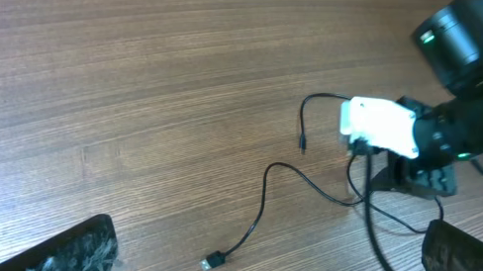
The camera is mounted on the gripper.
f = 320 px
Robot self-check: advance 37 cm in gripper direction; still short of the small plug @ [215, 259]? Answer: Nope
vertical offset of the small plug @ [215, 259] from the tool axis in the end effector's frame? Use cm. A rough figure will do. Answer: 22 down
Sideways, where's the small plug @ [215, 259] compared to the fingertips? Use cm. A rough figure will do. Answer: 6 to the left
